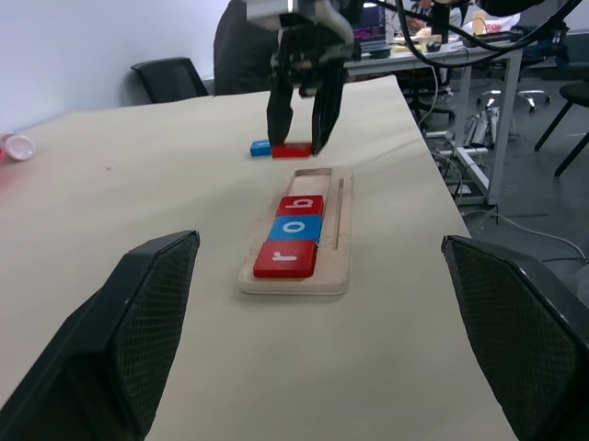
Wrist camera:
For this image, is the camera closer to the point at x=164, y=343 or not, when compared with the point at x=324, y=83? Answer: yes
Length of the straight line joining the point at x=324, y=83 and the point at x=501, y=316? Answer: 26.7 cm
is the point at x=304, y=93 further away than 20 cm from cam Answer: yes
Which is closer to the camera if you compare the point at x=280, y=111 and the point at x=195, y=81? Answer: the point at x=280, y=111
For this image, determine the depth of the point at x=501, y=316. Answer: 7.4 cm
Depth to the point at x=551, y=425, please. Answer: 6.1 cm
